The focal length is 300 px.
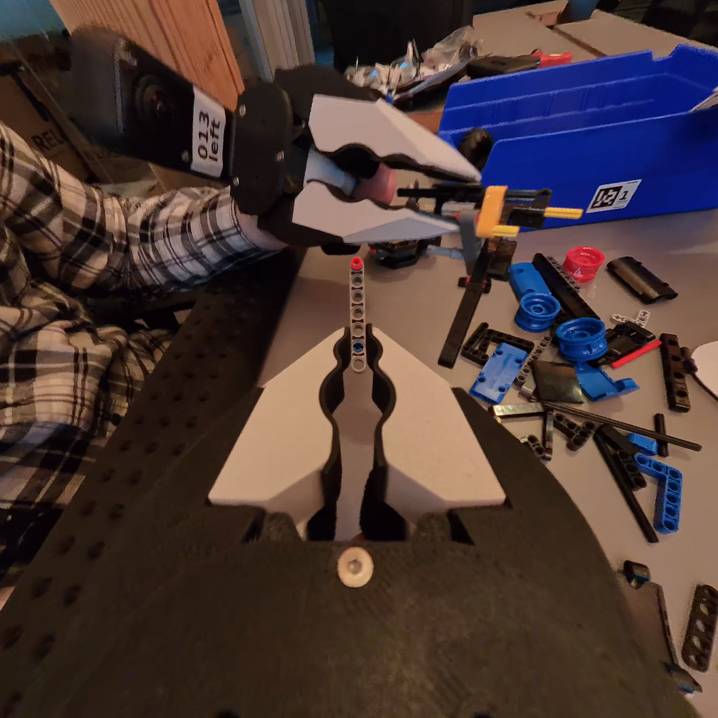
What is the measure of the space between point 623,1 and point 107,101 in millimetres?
5714

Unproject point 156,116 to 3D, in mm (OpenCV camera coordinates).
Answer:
(-98, -117, 145)

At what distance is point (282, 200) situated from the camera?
0.193m

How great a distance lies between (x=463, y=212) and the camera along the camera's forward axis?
146 mm

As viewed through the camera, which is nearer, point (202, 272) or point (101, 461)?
point (101, 461)

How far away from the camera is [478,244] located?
0.161 m

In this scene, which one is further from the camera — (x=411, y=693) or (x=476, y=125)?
(x=476, y=125)

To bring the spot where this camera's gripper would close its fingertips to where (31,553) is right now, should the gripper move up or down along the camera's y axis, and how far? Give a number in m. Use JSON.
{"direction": "down", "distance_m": 0.143}

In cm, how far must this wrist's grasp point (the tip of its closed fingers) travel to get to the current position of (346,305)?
16.9

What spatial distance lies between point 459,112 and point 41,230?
504mm

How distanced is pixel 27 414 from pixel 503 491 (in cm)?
29.2

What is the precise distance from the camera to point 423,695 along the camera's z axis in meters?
0.038

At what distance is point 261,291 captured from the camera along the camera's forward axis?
32.0 centimetres

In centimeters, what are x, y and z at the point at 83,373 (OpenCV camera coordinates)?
(-22.9, 1.2, 25.1)

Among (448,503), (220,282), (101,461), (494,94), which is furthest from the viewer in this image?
(494,94)

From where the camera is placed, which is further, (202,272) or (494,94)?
(494,94)

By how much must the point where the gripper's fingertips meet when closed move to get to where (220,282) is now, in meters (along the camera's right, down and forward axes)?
(-0.155, -0.071, 0.185)

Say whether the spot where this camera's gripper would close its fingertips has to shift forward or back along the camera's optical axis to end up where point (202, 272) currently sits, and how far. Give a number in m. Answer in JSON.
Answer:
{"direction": "forward", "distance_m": 0.190}

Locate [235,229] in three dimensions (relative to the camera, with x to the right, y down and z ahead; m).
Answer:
(-0.116, -0.122, 0.285)

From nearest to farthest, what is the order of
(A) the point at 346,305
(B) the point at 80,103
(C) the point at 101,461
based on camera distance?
1. (B) the point at 80,103
2. (C) the point at 101,461
3. (A) the point at 346,305

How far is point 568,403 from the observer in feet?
0.727

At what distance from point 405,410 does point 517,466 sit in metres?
0.031

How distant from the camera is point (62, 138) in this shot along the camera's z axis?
1963 mm

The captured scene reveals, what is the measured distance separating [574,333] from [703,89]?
0.383 meters

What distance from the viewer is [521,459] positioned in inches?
2.85

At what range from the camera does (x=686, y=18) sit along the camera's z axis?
1.536 meters

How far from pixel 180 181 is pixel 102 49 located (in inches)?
22.97
